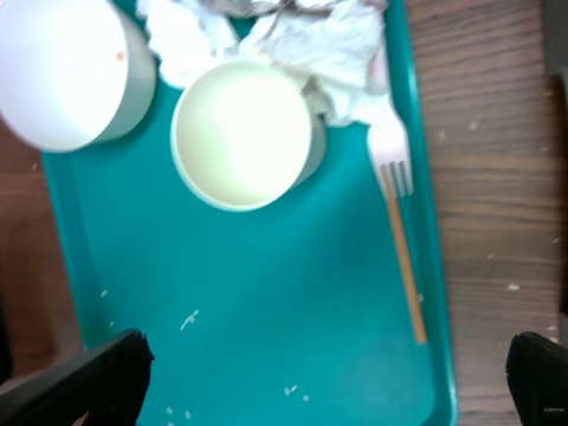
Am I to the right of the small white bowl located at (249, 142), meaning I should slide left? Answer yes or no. Yes.
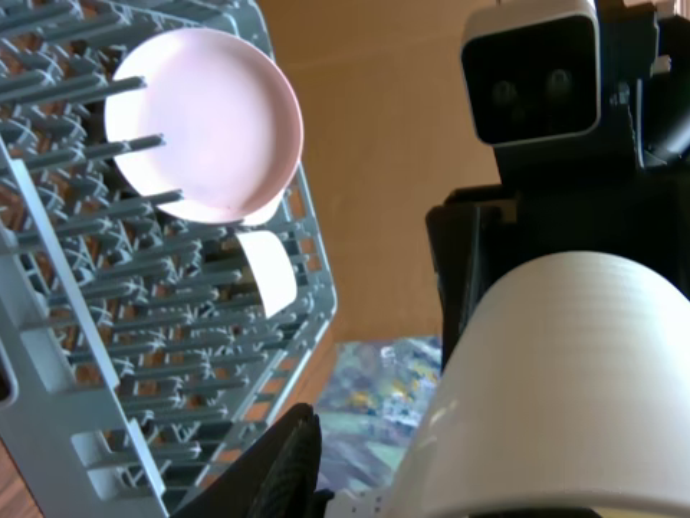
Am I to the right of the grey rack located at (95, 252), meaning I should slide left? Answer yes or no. Yes.
